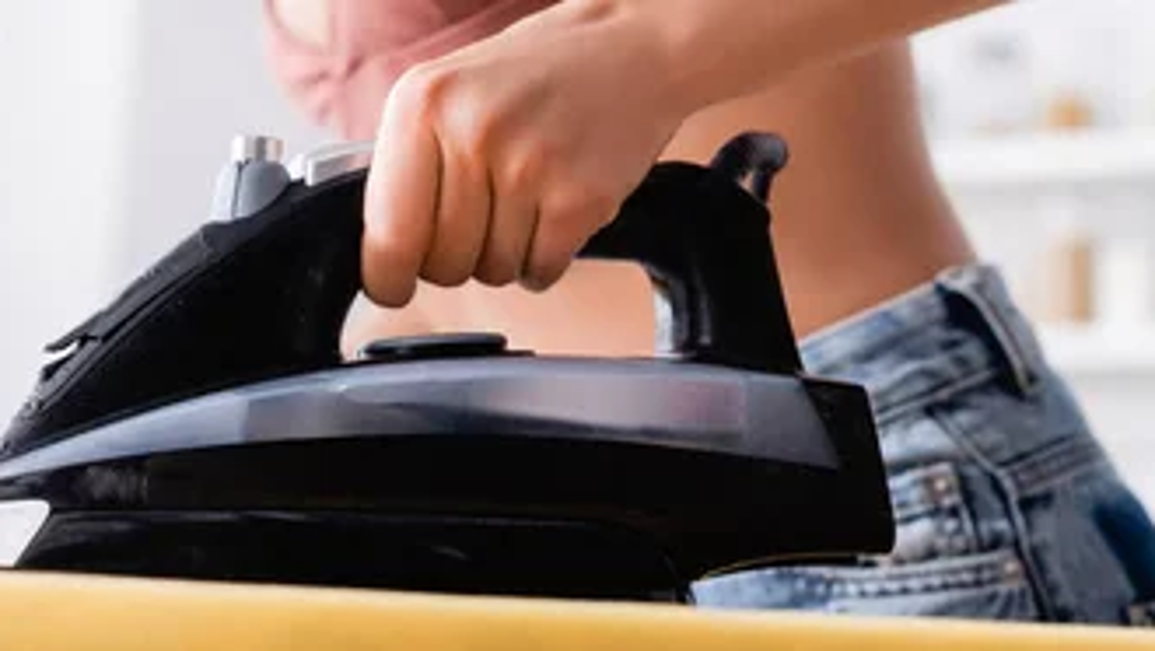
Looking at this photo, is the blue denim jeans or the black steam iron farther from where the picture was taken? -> The blue denim jeans, I'd say.
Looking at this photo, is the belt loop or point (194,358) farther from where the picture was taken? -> The belt loop, I'd say.
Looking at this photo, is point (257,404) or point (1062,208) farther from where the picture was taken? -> Point (1062,208), I'd say.
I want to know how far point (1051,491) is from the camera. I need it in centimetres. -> Point (1051,491) sits about 102.9 cm away.
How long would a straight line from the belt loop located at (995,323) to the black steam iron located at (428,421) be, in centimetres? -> The distance is about 29.5 cm.
